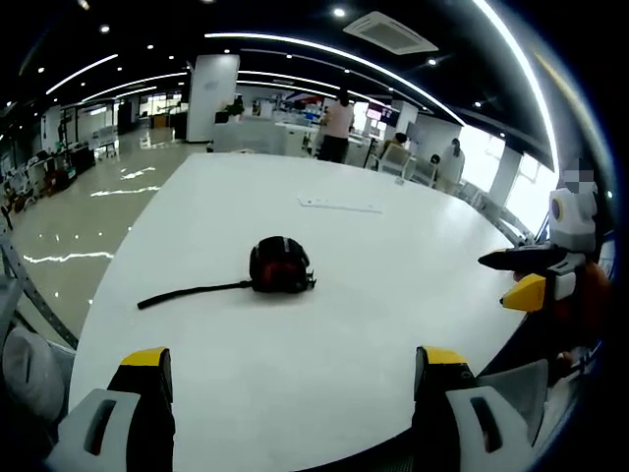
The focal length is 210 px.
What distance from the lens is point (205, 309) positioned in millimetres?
260

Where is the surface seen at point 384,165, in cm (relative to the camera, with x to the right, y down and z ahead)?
(134.8, -136.8, 304.4)

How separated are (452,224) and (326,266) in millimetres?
767

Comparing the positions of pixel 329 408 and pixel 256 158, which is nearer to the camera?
pixel 329 408

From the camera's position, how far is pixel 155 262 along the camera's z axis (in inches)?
11.69

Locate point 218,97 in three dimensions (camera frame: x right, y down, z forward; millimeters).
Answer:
(-1967, -3536, 3640)

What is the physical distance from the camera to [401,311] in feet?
1.07

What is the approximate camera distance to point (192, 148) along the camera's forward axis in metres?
3.49

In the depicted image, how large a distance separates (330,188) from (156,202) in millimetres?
562

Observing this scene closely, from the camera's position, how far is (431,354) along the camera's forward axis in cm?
8.4

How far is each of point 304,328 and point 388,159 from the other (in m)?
3.45

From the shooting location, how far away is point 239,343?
0.765ft

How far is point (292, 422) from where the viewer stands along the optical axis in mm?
168

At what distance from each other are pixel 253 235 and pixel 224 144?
34.50 inches

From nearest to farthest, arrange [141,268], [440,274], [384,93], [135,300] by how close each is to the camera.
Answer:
[135,300], [141,268], [440,274], [384,93]

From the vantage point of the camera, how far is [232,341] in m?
0.23

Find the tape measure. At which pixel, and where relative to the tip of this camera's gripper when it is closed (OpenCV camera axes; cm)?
[280, 266], offset (-3.5, -3.3, 17.4)

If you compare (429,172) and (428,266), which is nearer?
(428,266)
